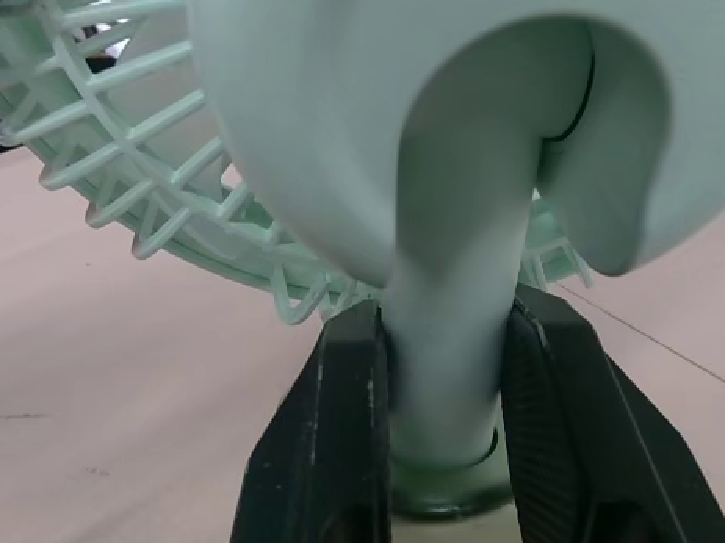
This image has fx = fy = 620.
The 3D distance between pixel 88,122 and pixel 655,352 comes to 0.23 metres.
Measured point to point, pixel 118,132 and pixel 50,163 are 0.01 metres apart.
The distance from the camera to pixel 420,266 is 0.07 metres.
